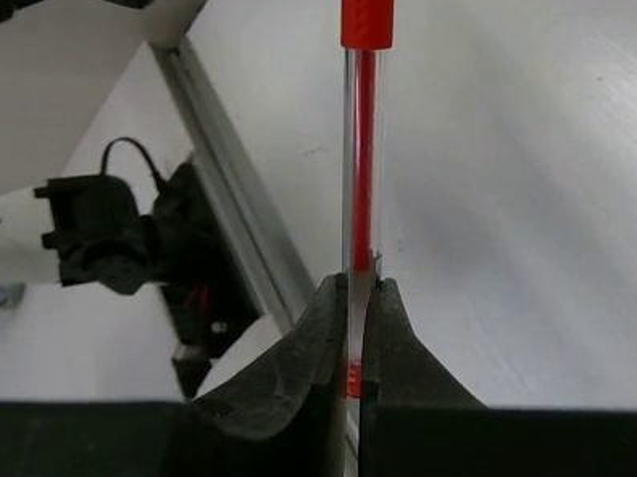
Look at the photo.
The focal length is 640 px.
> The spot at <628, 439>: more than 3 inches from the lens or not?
no
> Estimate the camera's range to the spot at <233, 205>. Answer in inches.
~24.0 inches
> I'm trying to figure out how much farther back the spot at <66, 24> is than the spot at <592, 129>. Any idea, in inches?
~13.5 inches
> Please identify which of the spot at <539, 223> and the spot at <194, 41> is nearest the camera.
the spot at <539, 223>
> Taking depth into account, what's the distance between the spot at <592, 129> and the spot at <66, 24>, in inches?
~22.9 inches
